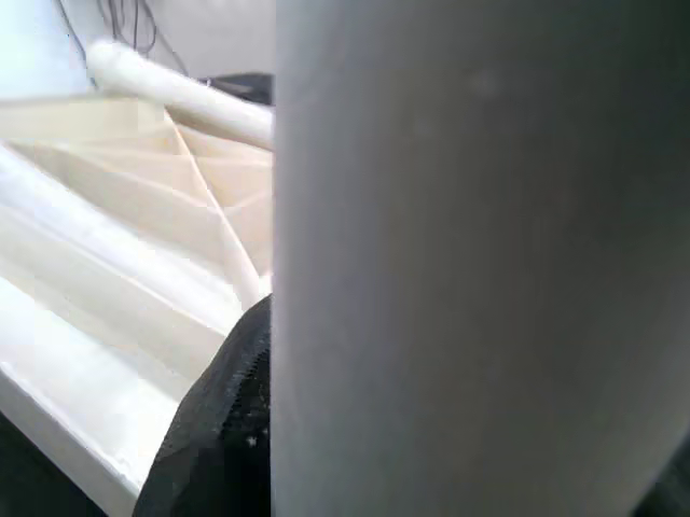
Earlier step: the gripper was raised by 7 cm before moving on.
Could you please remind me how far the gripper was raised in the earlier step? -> The gripper was raised by 7 cm.
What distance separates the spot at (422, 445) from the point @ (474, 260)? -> ~2.8 cm
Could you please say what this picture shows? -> A large grey surface blocks the right side of the view, with a pale ridged structure, a black object in front of it and some thin dark cables visible on the left.
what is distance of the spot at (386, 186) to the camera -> Close to 4.9 cm.
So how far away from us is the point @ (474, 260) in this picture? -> Approximately 4.9 cm.
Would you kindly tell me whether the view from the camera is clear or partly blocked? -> Partly blocked
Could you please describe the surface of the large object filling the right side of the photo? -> It looks smooth, plain and grey, with soft shading across it.
